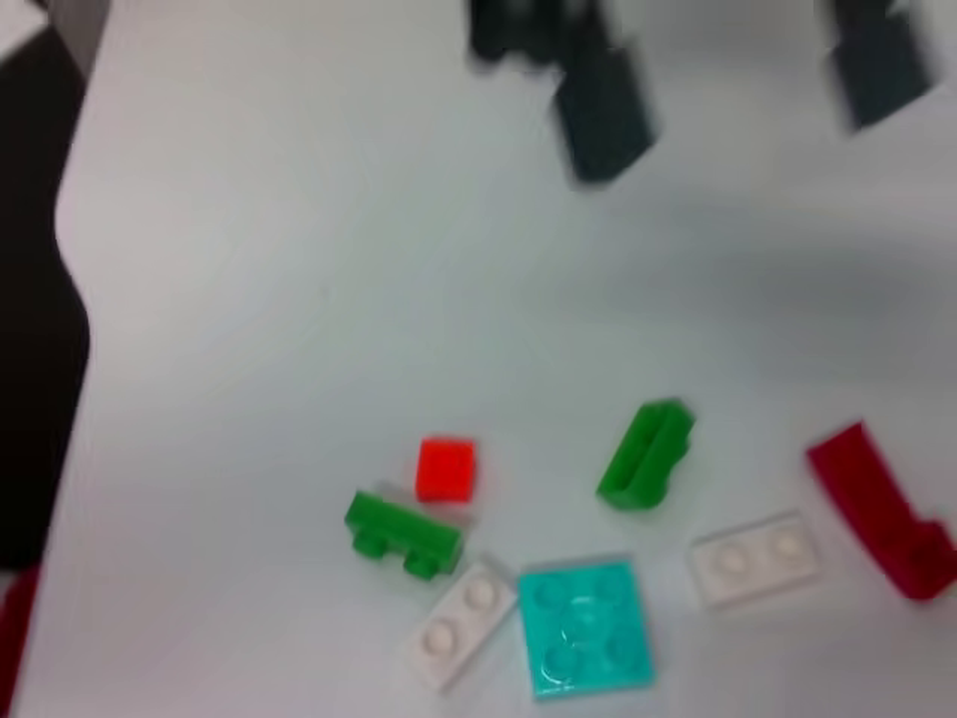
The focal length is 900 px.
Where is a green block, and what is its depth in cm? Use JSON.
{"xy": [383, 527], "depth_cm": 25.8}
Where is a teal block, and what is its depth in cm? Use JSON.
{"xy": [586, 634], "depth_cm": 24.8}
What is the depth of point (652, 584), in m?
0.261
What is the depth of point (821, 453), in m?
0.265
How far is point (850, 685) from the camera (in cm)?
24.6
